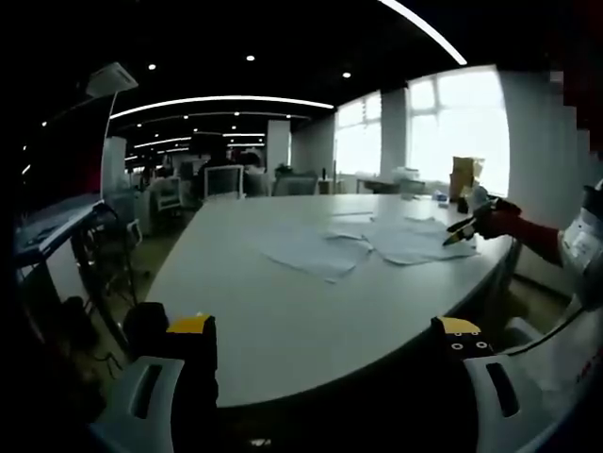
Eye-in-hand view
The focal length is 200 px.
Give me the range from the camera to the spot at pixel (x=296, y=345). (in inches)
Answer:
Approx. 7.0 in
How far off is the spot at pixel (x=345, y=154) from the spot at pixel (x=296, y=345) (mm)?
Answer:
Approx. 4677 mm
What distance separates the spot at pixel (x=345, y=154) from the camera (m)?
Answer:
Approx. 4.437 m
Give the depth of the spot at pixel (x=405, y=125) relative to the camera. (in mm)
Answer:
Approx. 2766 mm
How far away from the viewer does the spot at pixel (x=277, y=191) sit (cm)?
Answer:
Approx. 162.3 cm
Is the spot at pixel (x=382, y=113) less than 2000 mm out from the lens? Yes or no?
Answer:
No
